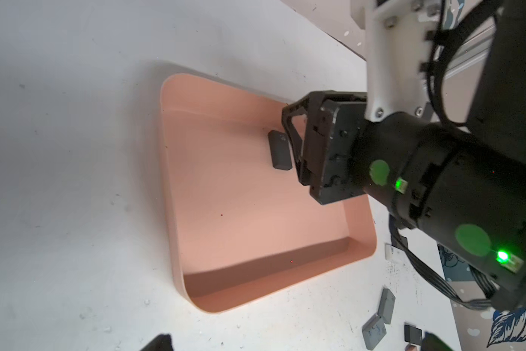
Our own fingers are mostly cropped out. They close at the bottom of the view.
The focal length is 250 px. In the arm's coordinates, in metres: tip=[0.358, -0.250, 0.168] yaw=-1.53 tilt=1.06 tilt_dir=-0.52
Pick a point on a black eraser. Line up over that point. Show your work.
Black eraser: pixel (281, 150)
Going straight down, the gripper lands at: (162, 326)
Offset right in the picture ≈ 0.100 m
Offset up in the picture ≈ 0.181 m
Picture right, in the arm's axes = (cos(yaw), sin(yaw)) = (cos(-1.53), sin(-1.53)) = (0.041, -0.999)
Picture up, in the arm's axes = (-sin(yaw), cos(yaw)) = (0.999, 0.041)
Move = offset right × picture right + offset up × picture up = 0.100 × (0.041, -0.999) + 0.181 × (0.999, 0.041) = (0.185, -0.092) m
Goal = tip + move = (0.358, -0.250) + (0.185, -0.092) = (0.543, -0.342) m
Distance to move = √(0.185² + (-0.092)²) = 0.207 m
Lined up before the move (within 0.02 m)? 0.207 ≥ 0.02, so no
